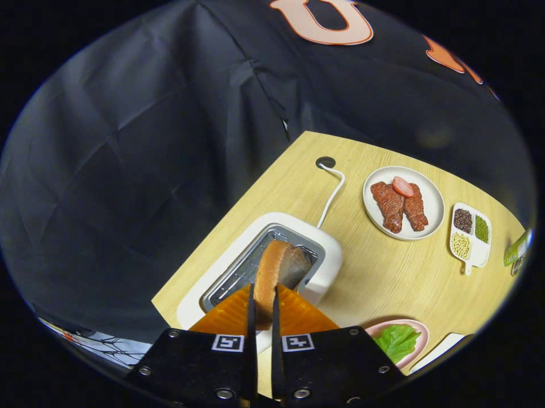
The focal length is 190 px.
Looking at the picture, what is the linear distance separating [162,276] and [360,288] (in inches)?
38.06

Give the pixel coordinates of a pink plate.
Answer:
(423,334)

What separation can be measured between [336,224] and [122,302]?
1.123 meters

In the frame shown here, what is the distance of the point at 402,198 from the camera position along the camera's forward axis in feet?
1.098

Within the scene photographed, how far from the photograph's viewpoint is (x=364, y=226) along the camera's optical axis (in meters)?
0.362

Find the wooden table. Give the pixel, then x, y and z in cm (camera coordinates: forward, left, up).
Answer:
[384, 277], at (28.1, -21.5, -15.7)

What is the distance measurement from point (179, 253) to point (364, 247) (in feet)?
2.925

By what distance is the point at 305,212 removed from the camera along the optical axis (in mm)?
435

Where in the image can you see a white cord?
(332, 195)

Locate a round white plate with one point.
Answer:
(432, 195)

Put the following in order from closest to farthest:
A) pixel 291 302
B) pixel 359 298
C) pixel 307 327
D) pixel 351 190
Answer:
pixel 307 327, pixel 291 302, pixel 359 298, pixel 351 190

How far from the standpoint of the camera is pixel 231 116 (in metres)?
0.780

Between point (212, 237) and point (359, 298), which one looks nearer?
point (359, 298)

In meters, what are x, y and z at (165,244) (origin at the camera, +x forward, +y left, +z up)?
(0.800, 0.532, -0.228)

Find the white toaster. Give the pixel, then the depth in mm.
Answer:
(328, 266), 178 mm

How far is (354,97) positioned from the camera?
20.77 inches

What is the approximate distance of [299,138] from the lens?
646mm

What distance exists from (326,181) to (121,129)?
0.749 meters

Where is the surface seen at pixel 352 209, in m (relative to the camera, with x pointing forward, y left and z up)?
(0.396, -0.183, -0.013)

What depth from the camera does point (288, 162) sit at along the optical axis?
0.565 m

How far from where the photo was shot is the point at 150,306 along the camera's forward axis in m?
0.768

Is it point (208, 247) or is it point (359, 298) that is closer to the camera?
point (359, 298)
